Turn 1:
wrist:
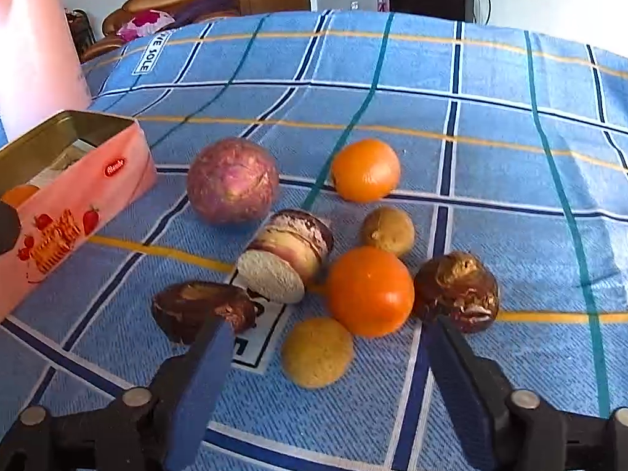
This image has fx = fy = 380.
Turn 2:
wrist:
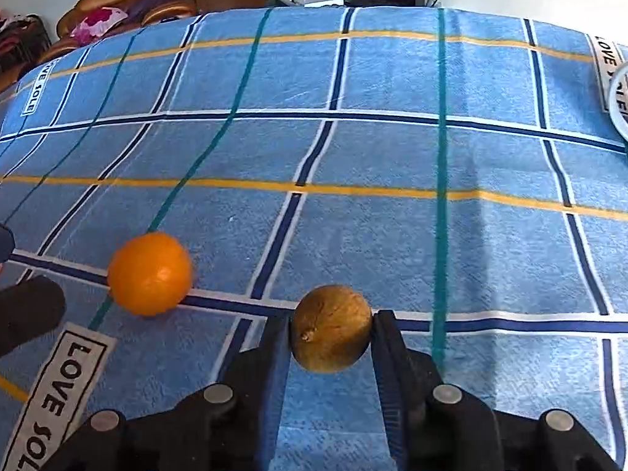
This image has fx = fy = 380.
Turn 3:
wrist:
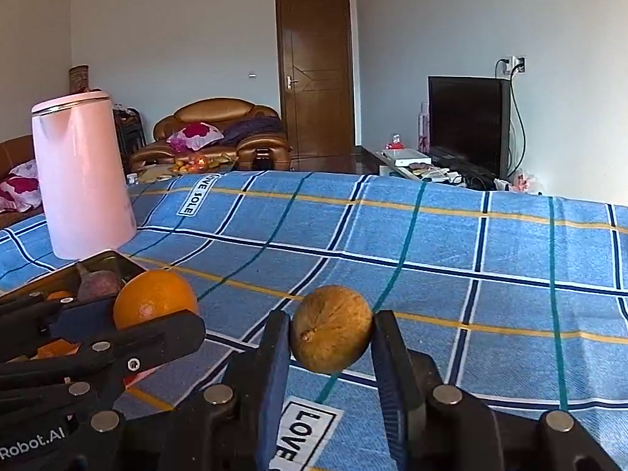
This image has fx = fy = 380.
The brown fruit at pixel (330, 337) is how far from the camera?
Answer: Roughly 108 mm.
